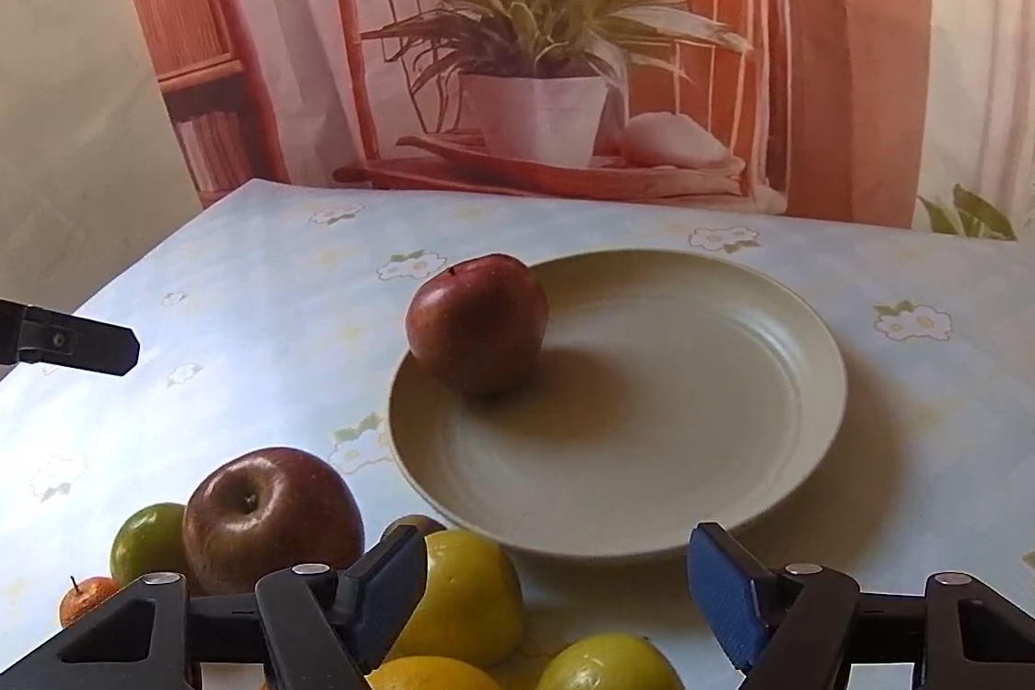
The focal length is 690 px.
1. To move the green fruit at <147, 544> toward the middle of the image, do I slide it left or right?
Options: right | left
right
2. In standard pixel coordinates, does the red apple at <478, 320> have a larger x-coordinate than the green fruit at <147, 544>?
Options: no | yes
yes
